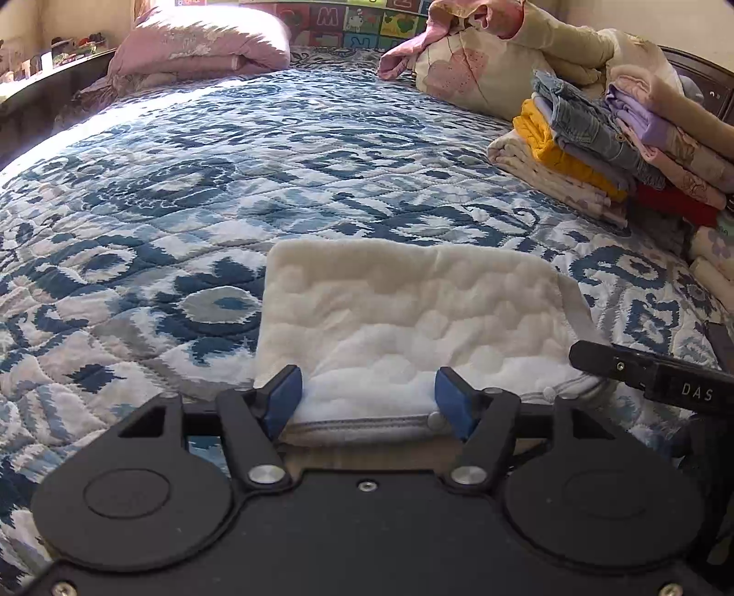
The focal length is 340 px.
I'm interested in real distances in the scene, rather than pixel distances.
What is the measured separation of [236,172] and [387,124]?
0.31 meters

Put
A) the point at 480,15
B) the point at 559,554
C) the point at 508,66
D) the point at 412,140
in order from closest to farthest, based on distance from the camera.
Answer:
1. the point at 559,554
2. the point at 412,140
3. the point at 480,15
4. the point at 508,66

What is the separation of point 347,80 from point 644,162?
86.5 cm

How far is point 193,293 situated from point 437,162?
36.0 cm

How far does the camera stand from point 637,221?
428 millimetres

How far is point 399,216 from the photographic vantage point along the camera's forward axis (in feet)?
1.06

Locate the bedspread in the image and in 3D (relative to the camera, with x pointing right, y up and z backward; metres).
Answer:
[184,193], at (-0.193, 0.108, -0.309)

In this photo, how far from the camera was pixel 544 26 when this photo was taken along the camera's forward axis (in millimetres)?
525

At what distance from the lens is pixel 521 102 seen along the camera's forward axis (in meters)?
0.71

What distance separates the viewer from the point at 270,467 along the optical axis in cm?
6.1

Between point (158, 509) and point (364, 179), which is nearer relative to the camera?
point (158, 509)

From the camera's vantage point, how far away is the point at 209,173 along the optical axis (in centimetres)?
34.2

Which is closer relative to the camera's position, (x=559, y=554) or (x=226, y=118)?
(x=559, y=554)

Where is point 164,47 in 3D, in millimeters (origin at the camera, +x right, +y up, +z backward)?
(-652, 792, -722)

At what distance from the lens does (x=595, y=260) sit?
326mm

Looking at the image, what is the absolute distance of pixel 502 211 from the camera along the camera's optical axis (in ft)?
1.21

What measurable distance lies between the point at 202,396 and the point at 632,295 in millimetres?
396

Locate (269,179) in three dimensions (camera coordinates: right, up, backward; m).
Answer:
(-0.107, 0.125, -0.344)
